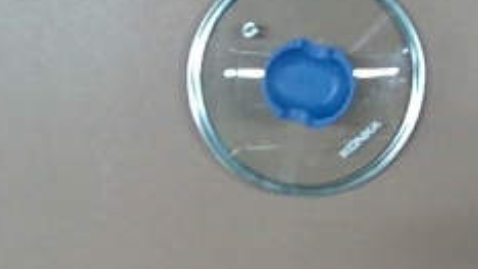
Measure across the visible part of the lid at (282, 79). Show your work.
Actual size ≈ 17.4 cm
Endpoints: (187, 79), (423, 79)
Apparent size = 423 - 187 = 236 px
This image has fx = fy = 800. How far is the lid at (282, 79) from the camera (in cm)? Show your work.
Depth = focal length × actual size / apparent size = 800 × 17.4 / 236 = 59.0 cm
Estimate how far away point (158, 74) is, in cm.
59.0
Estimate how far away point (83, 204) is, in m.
0.602
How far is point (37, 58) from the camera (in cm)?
58.9
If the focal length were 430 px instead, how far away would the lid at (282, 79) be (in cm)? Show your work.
Depth = focal length × actual size / apparent size = 430 × 17.4 / 236 = 31.7 cm
